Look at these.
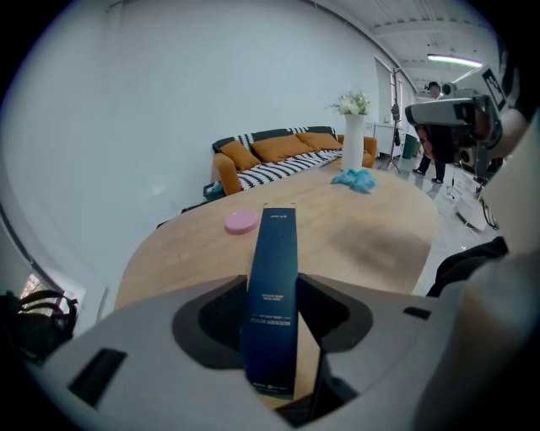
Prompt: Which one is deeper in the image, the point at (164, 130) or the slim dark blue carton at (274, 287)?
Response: The point at (164, 130)

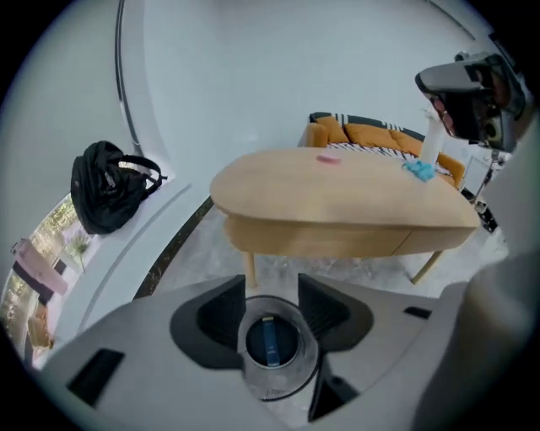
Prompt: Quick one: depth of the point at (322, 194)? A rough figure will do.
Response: ~24 centimeters

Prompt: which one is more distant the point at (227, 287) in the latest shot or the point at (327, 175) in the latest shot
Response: The point at (327, 175) in the latest shot

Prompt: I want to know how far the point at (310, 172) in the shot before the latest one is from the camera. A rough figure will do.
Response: ~54 centimeters

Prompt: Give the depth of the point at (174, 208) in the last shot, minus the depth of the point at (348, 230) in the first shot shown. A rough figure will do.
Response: 44 centimeters

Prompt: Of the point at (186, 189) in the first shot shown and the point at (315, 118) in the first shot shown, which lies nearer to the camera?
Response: The point at (186, 189) in the first shot shown

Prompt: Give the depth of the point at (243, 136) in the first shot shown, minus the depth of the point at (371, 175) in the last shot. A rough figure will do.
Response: 83 centimeters

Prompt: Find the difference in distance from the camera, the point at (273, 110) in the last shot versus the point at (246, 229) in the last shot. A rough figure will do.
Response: ~89 centimeters

